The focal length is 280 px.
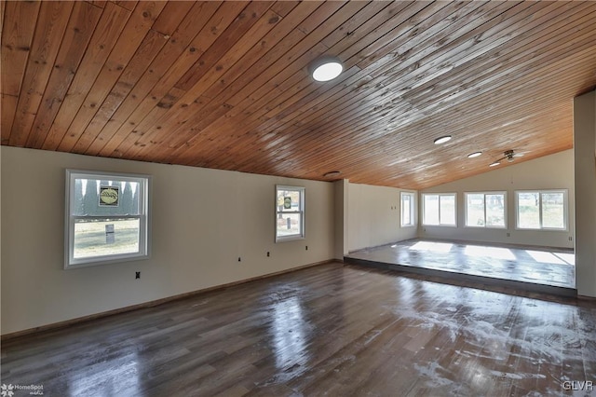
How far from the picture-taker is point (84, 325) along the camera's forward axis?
3.46 m

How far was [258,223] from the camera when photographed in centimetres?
577

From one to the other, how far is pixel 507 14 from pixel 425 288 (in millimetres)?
4286

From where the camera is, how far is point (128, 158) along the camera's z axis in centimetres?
398

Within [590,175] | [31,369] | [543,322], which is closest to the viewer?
[31,369]

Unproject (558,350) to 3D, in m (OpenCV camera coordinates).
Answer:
(2.63, 1.54, 2.83)

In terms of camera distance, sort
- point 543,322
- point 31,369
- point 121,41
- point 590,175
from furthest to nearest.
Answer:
point 590,175 → point 543,322 → point 31,369 → point 121,41

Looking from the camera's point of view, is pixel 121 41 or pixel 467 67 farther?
pixel 467 67

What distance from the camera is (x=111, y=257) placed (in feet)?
12.6

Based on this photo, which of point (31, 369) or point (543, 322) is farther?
point (543, 322)

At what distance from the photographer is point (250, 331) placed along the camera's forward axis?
10.9 ft

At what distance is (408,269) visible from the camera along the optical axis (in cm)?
627

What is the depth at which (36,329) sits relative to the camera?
129 inches

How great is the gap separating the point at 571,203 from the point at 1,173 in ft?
41.6

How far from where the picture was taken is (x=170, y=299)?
14.4 feet

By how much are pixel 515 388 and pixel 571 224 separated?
907cm

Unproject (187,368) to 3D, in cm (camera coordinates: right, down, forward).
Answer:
(-100, 154, 254)

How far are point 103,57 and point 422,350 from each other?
3766 millimetres

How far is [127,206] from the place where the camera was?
4.07m

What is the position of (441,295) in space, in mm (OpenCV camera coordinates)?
(2390, 1617, 4652)

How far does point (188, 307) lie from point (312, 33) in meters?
3.89

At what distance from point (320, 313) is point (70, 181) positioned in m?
3.67

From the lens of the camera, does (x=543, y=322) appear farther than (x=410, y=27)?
Yes
